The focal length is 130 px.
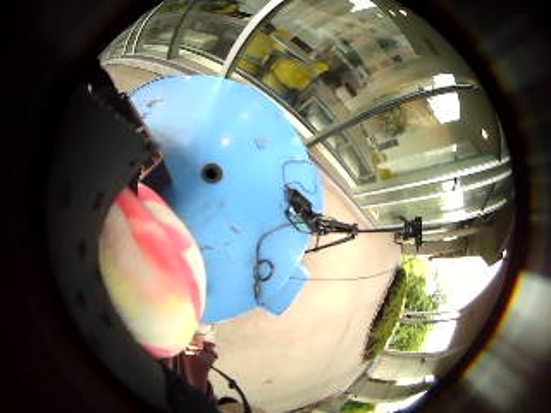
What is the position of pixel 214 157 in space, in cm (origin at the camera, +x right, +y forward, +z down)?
(-24.8, 44.9, -15.8)

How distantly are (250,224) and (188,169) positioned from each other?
0.986 feet

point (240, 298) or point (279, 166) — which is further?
point (279, 166)

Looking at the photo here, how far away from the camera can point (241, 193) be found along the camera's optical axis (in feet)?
1.58

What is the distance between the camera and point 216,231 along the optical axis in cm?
39.9

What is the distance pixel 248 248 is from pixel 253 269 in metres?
0.08

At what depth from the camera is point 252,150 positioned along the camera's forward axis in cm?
54.8

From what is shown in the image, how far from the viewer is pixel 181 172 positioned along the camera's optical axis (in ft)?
1.22

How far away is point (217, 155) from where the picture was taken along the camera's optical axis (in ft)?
1.50

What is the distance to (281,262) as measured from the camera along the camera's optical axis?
51.0 centimetres

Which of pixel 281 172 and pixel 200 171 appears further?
pixel 281 172

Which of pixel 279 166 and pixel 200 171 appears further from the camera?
pixel 279 166

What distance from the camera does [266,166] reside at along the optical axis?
56.9cm

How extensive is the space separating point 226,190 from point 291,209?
289 mm

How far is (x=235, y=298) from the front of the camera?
0.37m

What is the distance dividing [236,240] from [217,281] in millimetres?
158

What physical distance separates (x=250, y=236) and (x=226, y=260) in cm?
12.2

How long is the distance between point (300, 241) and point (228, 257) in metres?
0.33

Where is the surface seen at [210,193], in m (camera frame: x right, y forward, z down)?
(-0.238, 0.418, -0.019)

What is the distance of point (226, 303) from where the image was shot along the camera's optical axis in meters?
0.34

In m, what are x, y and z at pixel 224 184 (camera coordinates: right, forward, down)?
(-0.201, 0.451, -0.051)
